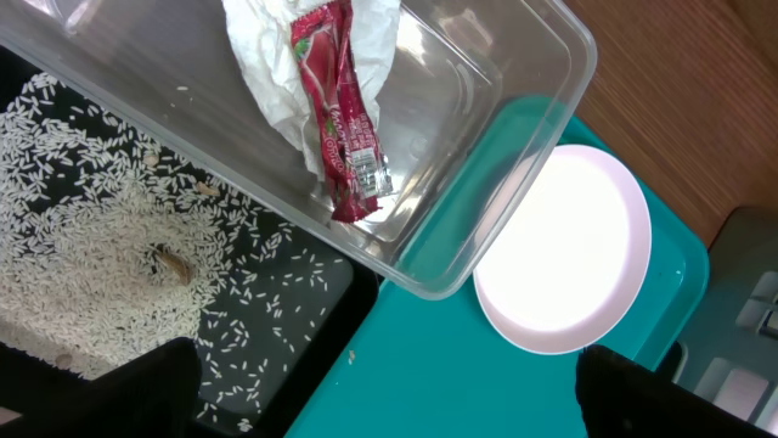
Along the gripper's pointing direction, the large teal tray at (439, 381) lies ahead of the fingertips by 179 mm.
For the TCP to aim directly at the large teal tray, the required in-plane correction is 43 mm right and 209 mm down.
Centering the claw on the white napkin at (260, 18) means moving it 79 mm left and 77 mm up.
Relative to the end effector, the white bowl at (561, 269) falls on the right.
